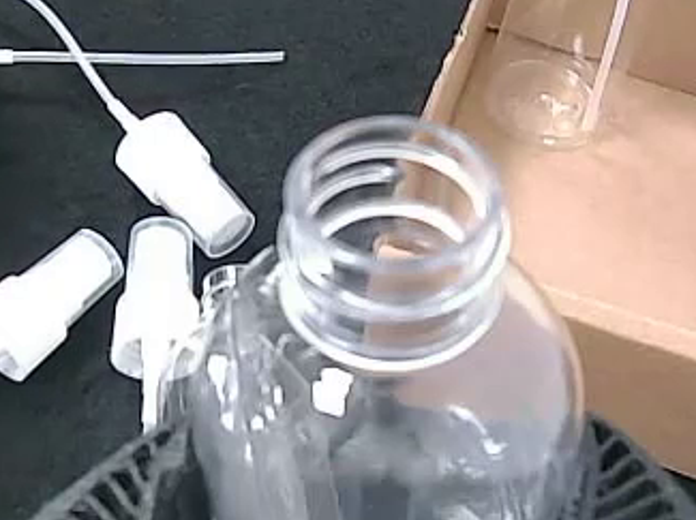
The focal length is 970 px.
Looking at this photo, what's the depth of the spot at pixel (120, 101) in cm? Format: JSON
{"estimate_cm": 32.0}
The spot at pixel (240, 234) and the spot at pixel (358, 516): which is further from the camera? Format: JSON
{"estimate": "spot at pixel (240, 234)"}
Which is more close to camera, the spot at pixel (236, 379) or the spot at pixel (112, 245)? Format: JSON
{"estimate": "spot at pixel (236, 379)"}
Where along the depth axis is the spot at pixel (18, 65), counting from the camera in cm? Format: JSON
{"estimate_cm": 32.4}
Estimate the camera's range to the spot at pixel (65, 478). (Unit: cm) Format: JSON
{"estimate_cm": 24.6}
